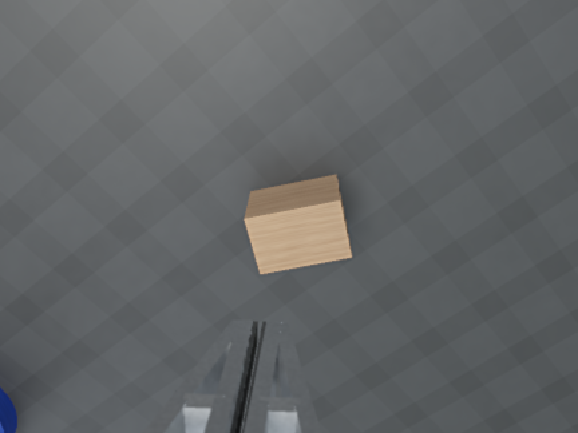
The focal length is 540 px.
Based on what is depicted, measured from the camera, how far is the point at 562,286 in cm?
33.2

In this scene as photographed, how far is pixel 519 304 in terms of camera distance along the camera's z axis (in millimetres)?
339

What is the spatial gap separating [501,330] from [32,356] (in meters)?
0.309

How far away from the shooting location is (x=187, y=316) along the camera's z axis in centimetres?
34.9

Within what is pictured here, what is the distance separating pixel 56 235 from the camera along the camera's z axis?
0.325m

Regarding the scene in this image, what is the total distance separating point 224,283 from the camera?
33.8 cm

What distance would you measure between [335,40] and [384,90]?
0.037 meters

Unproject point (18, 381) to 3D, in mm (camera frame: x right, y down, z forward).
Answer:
(-183, 111, 377)

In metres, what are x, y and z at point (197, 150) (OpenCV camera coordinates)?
(-0.050, -0.037, 0.299)

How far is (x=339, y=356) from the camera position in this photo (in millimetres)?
361

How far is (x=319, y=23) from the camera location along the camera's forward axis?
0.874 ft

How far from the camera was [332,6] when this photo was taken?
10.33 inches
